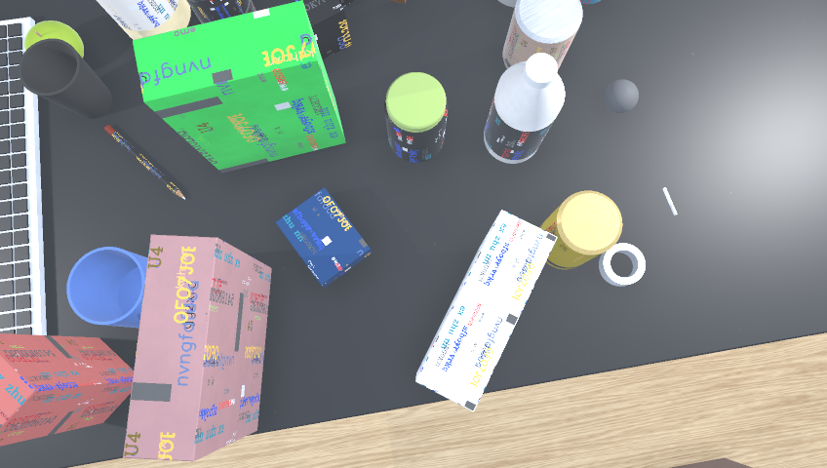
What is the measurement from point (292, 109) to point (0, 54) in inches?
16.68

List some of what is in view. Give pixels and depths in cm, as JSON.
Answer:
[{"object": "can", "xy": [541, 29], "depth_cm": 68.2}, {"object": "cup", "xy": [57, 70], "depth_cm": 74.3}]

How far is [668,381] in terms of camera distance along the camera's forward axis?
1.396 metres

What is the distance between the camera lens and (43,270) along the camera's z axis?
2.447ft

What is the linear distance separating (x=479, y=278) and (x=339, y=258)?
0.226 m

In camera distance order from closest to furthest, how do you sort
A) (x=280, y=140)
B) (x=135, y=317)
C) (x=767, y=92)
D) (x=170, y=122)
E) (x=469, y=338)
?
1. (x=469, y=338)
2. (x=170, y=122)
3. (x=135, y=317)
4. (x=280, y=140)
5. (x=767, y=92)

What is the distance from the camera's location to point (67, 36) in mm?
753

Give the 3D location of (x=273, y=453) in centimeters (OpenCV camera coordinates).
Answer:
(-30.4, 47.8, 137.5)

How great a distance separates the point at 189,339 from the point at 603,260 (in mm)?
455

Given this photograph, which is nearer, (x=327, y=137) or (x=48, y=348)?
(x=48, y=348)

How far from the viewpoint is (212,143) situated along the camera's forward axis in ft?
2.213

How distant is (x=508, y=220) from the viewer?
55.1 cm

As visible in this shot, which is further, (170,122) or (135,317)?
(135,317)

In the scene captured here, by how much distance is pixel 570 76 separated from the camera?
2.589 feet

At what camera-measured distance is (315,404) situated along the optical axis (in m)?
0.719

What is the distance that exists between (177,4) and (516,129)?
443 millimetres

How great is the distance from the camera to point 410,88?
0.662 meters

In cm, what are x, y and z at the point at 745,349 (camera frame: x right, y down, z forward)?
(73.9, 25.7, 140.7)
